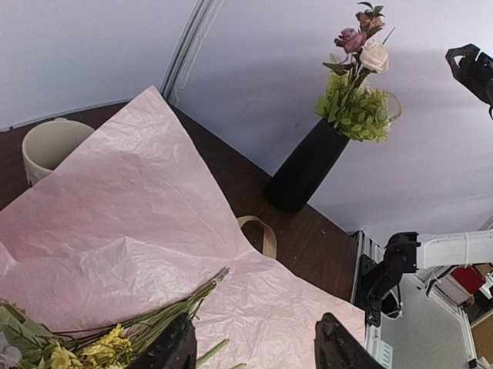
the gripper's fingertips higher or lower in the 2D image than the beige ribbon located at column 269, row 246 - lower
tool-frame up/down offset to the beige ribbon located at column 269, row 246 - 194 millimeters down
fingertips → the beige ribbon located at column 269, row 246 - 373 millimeters
